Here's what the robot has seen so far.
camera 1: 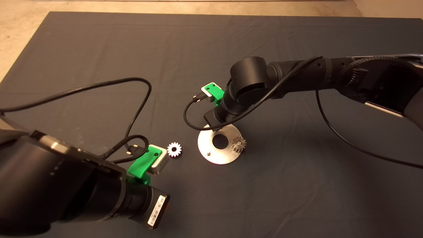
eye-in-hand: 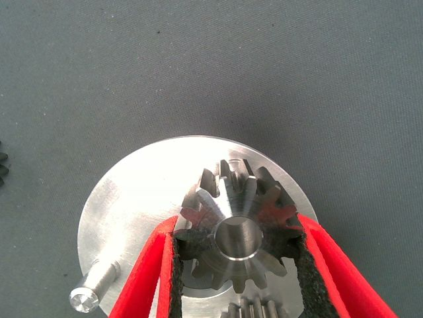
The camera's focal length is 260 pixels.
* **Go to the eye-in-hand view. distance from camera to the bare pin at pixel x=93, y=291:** 4.8 inches
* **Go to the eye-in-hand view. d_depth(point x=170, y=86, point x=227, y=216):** 1.9 inches
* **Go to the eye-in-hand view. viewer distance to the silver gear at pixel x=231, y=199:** 3.1 inches
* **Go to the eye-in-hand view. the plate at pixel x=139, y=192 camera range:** 5.2 inches
